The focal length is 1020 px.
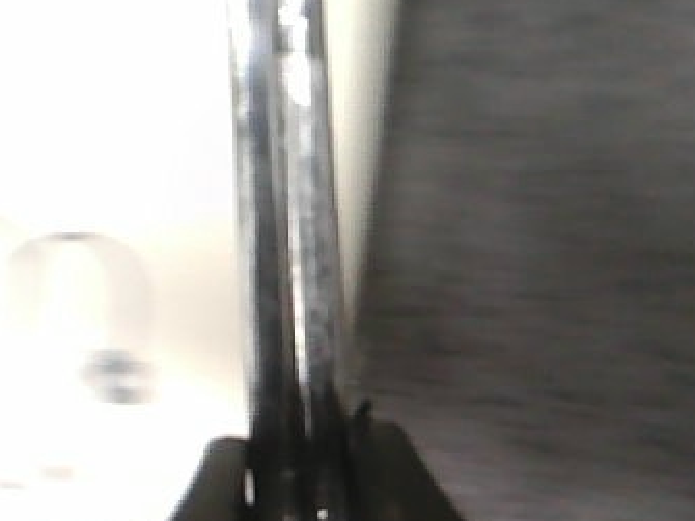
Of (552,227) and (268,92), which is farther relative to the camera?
(552,227)

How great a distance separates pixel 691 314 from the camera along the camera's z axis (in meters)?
0.194

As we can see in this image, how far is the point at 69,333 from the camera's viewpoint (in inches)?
7.85

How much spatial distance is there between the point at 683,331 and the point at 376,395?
0.058 meters

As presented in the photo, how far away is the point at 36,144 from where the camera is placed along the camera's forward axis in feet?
0.643

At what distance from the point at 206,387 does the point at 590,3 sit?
10.2 centimetres

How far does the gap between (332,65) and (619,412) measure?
8.4cm

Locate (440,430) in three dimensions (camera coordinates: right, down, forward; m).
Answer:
(0.018, 0.033, 0.199)

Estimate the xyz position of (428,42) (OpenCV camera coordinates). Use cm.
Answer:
(1.5, -4.1, 19.2)

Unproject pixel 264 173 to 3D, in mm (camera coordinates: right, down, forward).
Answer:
(-8, -9, 100)

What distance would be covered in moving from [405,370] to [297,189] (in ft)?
0.339

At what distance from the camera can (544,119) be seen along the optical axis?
0.631ft

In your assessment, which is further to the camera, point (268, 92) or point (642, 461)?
point (642, 461)

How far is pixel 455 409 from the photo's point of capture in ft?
0.650

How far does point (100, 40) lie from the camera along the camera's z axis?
0.635 feet

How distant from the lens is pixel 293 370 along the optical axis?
0.339ft

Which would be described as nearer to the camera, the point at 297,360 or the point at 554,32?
the point at 297,360

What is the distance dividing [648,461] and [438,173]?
6.7 centimetres

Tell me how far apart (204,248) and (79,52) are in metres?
0.045

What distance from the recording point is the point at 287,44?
97mm

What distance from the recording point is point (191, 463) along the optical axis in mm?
201
